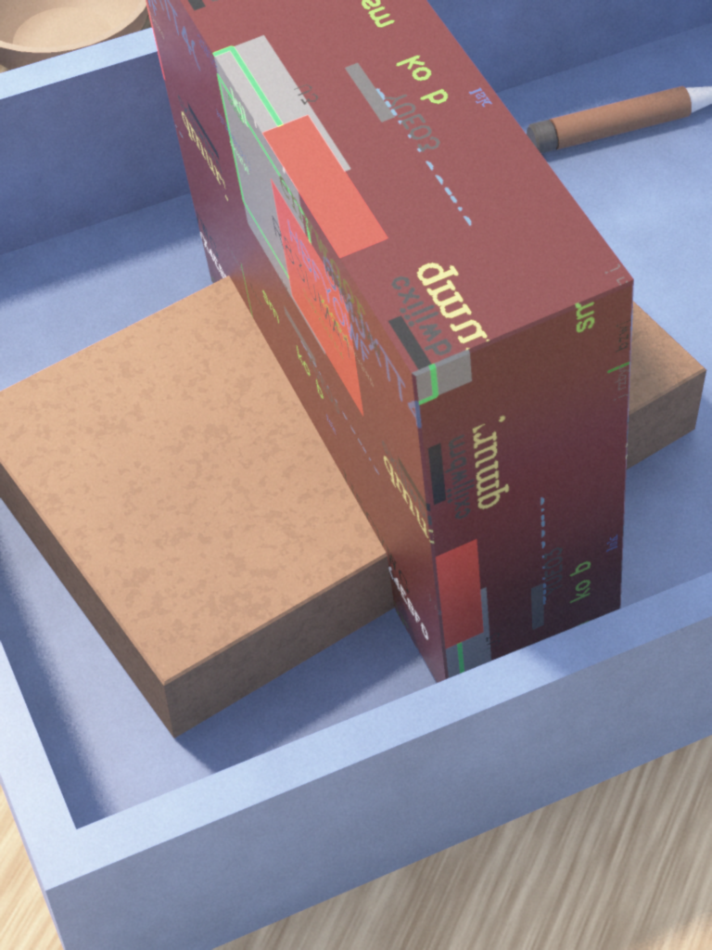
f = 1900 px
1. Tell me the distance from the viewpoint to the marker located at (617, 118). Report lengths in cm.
73.7 cm
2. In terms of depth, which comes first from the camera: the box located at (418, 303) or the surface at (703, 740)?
the box located at (418, 303)
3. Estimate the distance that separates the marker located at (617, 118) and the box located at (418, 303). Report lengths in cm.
29.8 cm
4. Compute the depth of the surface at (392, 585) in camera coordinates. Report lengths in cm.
60.1 cm
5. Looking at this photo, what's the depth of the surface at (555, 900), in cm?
55.6 cm
